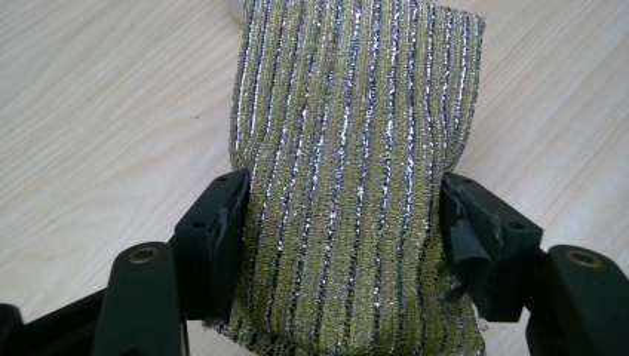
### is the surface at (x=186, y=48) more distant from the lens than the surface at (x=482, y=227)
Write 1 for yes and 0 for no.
1

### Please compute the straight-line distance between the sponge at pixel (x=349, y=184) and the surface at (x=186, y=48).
Roughly 17.8 centimetres.

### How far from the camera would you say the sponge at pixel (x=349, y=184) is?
Roughly 8.9 centimetres.

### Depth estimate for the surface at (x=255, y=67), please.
Roughly 10.4 centimetres from the viewpoint.

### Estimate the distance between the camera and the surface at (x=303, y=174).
Approximately 9.1 centimetres.

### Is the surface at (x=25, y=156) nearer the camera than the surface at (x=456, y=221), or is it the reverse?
Pretty sure it's the surface at (x=456, y=221).

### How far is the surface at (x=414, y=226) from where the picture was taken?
Approximately 8.6 centimetres.

